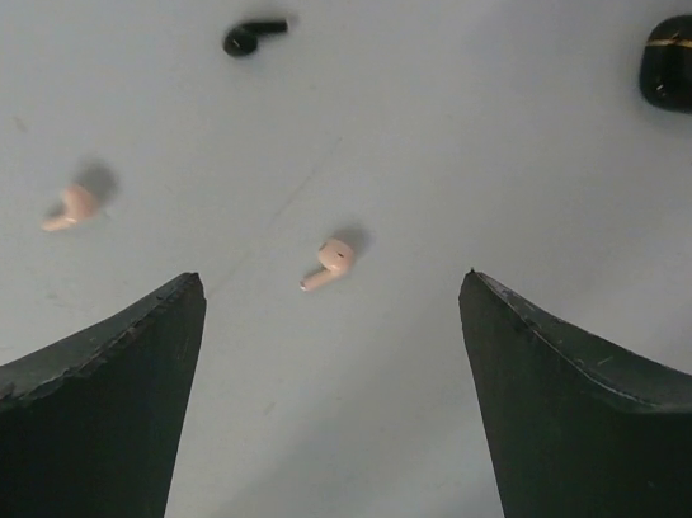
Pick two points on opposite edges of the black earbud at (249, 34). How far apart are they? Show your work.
True span ≈ 2.6 cm
Edge pixels: (225, 51), (273, 20)
Span in the image = √((273 - 225)² + (51 - 20)²) = 57 px
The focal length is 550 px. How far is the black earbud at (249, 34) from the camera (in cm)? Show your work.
Depth = focal length · true span / span in the image = 550 · 2.6 / 57 = 25.1 cm
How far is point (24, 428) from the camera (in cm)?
6.3
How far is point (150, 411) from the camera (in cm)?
10.5
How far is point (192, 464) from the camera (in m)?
0.30
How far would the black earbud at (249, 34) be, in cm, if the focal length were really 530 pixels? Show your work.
Depth = focal length · true span / span in the image = 530 · 2.6 / 57 = 24.2 cm
